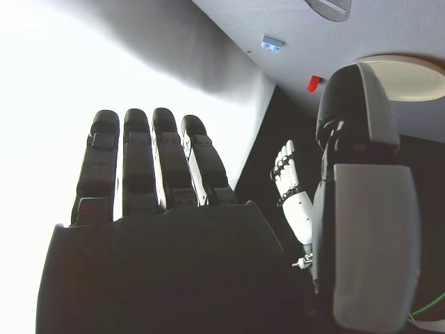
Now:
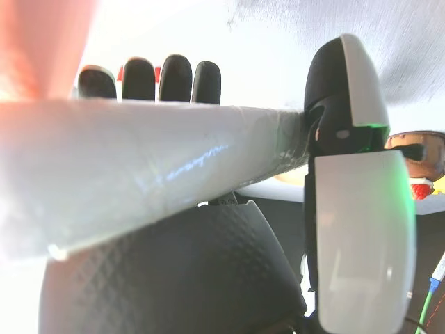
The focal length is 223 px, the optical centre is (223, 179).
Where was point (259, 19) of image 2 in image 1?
out of view
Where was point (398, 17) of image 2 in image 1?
out of view
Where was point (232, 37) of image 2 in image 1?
out of view
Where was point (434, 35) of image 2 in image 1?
out of view
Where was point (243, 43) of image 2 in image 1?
out of view
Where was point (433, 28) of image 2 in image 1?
out of view
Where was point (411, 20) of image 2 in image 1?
out of view
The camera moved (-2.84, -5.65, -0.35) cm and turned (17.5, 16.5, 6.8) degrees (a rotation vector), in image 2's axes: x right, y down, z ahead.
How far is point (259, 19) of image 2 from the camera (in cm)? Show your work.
Match in image 1: out of view, so can't triangulate
Depth ≈ 12.9 cm
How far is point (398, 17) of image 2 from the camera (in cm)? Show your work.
Match in image 1: out of view, so can't triangulate
Depth ≈ 10.8 cm
